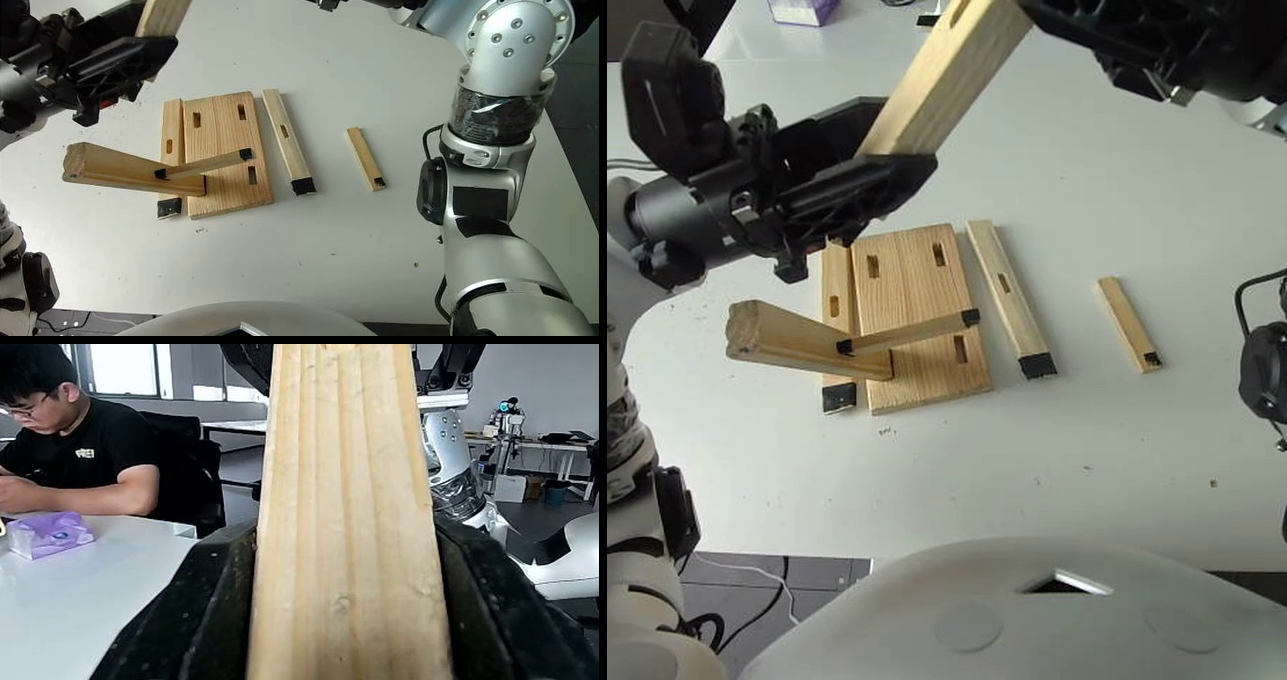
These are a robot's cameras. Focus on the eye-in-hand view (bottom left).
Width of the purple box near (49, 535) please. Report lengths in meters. It measures about 0.09 meters.
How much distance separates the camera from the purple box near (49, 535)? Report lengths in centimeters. About 71 centimeters from the camera.
